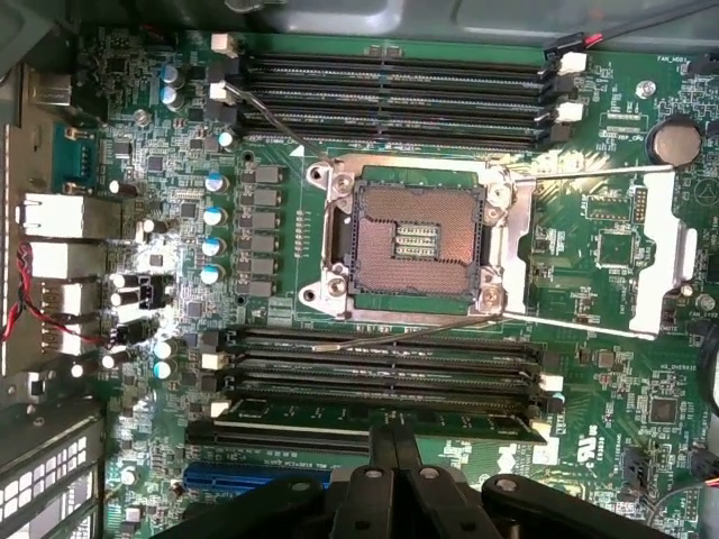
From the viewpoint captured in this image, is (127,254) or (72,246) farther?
(127,254)

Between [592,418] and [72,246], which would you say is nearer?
[72,246]

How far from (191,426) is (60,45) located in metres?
0.181

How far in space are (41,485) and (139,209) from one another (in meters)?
0.121

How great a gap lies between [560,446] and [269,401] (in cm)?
13.8

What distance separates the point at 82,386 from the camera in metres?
0.210

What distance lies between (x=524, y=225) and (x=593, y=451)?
0.113 meters

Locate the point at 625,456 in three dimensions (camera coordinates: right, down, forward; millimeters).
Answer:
(125, 85, 205)

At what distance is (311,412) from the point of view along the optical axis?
0.192m

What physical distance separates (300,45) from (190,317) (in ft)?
0.444

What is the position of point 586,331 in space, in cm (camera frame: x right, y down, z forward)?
(10.6, 2.7, 20.4)

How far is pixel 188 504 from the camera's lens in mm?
213

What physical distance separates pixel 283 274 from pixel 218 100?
0.265 feet

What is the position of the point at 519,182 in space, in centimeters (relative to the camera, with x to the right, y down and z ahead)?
(6.9, -4.0, 19.0)

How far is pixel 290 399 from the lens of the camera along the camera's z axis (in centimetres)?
20.4

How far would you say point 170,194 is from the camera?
0.206m

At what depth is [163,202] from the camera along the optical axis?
0.206 meters

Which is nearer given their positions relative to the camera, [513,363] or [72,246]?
[72,246]

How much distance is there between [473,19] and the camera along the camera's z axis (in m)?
0.184

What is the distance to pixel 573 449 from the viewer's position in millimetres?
207

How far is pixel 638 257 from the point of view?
202 millimetres
